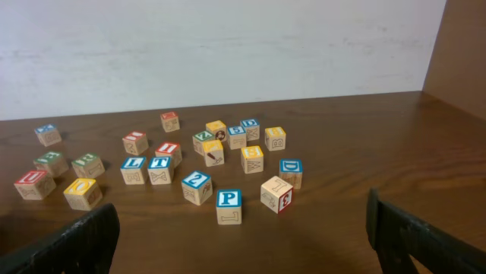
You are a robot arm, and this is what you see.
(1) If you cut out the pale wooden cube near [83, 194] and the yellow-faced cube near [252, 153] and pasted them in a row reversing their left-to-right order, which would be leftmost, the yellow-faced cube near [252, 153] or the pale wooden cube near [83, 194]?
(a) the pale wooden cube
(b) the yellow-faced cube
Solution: b
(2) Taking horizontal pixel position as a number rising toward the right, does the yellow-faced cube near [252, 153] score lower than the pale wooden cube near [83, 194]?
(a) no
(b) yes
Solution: a
